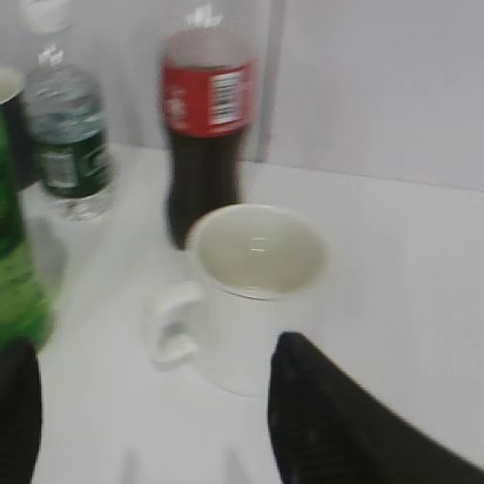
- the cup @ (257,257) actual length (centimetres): 11.1
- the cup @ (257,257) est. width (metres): 0.067
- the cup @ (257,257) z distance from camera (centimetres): 36.6
